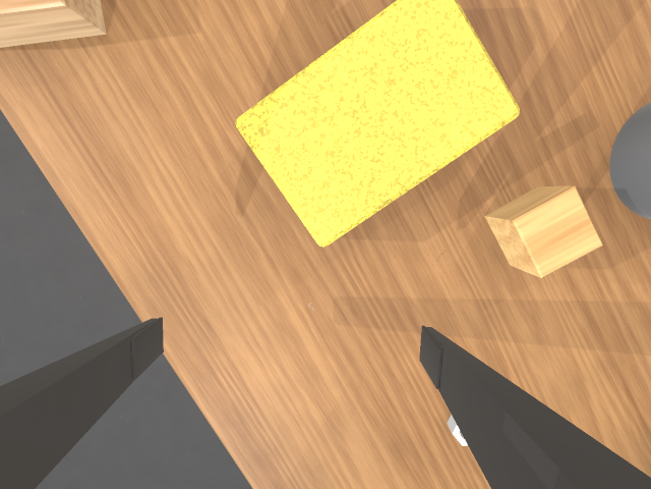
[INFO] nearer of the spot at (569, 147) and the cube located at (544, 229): The cube located at (544, 229)
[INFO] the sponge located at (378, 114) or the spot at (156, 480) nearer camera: The sponge located at (378, 114)
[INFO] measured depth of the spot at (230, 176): 174 millimetres
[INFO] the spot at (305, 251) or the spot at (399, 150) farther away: The spot at (305, 251)
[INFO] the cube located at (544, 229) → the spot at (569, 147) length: 53 millimetres
